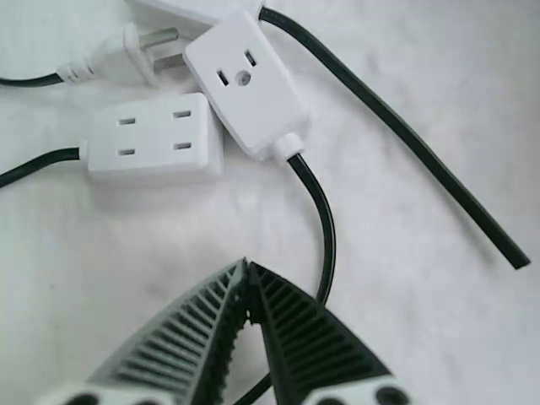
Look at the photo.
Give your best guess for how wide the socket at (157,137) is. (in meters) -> 0.028 m.
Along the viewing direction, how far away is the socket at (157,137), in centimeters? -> 13.7 cm.
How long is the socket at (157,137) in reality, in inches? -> 2.0 in.
